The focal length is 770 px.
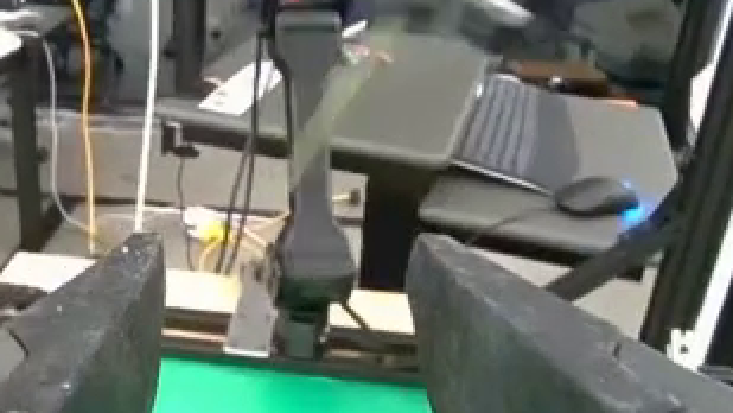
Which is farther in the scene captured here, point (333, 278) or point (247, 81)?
point (247, 81)

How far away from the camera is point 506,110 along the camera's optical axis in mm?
1411

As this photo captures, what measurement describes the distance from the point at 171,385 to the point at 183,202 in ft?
6.953

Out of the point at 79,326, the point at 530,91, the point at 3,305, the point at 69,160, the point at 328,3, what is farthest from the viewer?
the point at 69,160

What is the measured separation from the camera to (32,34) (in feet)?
6.988

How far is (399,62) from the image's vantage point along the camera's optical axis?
1460 millimetres

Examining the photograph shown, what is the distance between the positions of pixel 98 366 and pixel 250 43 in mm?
1390

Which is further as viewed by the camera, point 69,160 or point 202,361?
point 69,160

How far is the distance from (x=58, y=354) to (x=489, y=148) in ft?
3.933

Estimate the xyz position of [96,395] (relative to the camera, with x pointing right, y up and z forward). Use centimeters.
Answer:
(-2.7, -1.9, 7.4)

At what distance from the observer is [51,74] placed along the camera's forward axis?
2243mm

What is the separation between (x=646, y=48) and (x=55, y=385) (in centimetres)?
406.7

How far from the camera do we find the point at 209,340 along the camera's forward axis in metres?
0.865

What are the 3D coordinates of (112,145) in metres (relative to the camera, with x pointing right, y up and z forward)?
(-1.107, 0.260, 3.220)

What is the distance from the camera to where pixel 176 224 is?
267.1cm

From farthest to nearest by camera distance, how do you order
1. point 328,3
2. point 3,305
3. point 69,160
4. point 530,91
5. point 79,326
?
point 69,160 → point 530,91 → point 3,305 → point 328,3 → point 79,326

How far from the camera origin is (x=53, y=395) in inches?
2.48

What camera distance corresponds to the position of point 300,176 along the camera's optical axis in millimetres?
791

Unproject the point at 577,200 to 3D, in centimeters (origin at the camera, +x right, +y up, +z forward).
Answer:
(28.4, 1.2, 113.7)

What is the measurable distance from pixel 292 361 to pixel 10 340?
0.800 metres

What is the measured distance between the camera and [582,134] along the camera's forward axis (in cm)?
136.6

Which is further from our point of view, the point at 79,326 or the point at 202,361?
the point at 202,361

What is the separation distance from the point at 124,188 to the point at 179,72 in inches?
73.05
